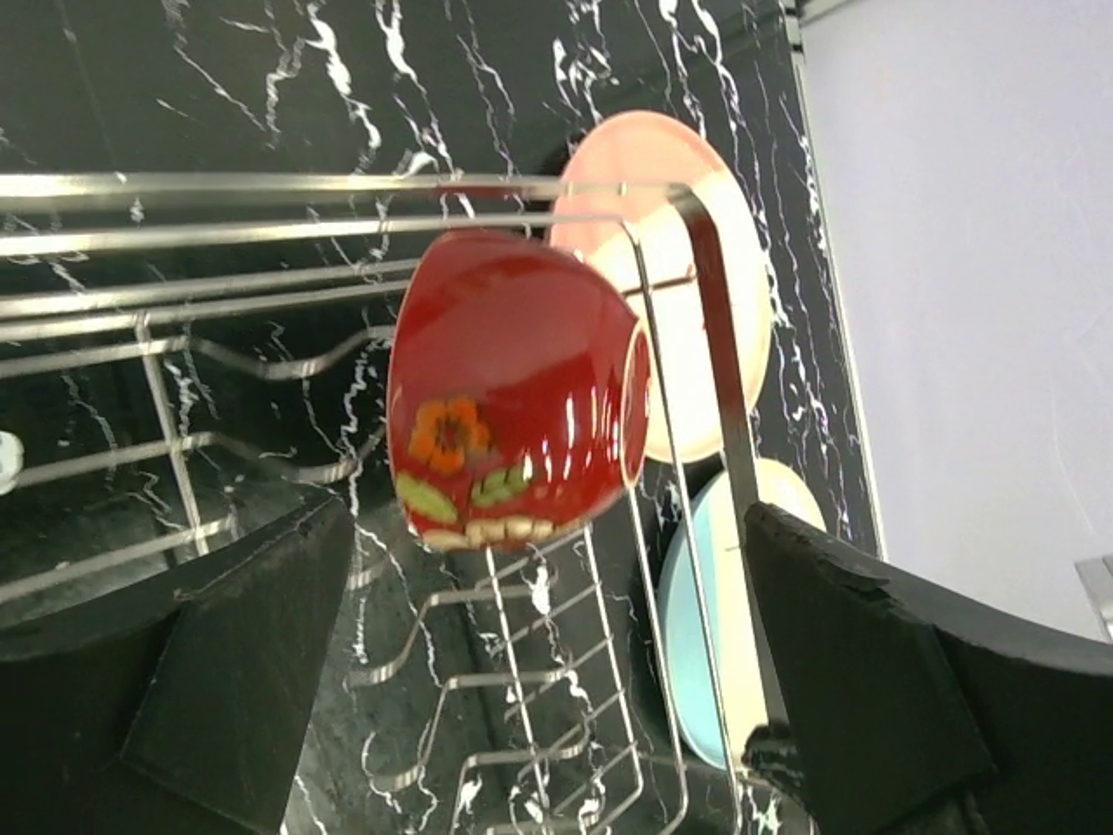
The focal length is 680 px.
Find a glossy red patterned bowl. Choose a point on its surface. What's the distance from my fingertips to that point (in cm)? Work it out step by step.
Where the fingertips would meet: pixel (550, 512), depth ~ 14.9 cm
Glossy red patterned bowl: pixel (519, 357), depth ~ 18.1 cm
Forward = object depth - fingertip depth = 18.1 - 14.9 = 3.2 cm
Right of the fingertips ~ -0.9 cm
Down from the fingertips ~ -3.7 cm
Straight-line distance = sqrt(forward**2 + right**2 + down**2) = sqrt(3.2**2 + (-0.9)**2 + (-3.7)**2) = 5.0 cm
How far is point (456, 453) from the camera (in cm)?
17.7
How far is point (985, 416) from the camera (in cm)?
61.1
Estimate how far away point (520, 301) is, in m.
0.187
